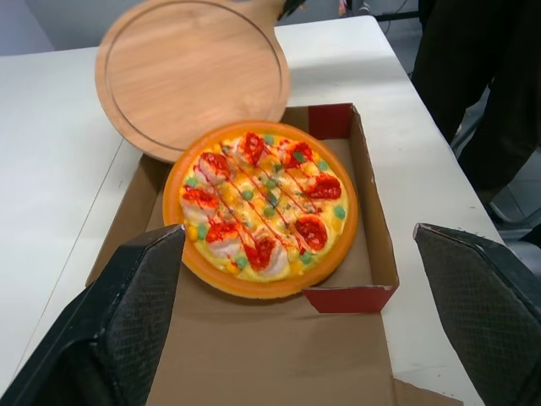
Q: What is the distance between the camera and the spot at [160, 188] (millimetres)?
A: 352 millimetres
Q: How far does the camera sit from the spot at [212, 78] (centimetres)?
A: 34.6 centimetres
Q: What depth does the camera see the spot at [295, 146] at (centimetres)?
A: 31.1 centimetres
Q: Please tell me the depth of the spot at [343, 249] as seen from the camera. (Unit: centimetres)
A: 26.7 centimetres
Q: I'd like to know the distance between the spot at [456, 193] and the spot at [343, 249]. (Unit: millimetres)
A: 141 millimetres
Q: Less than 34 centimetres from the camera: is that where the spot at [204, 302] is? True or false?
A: true
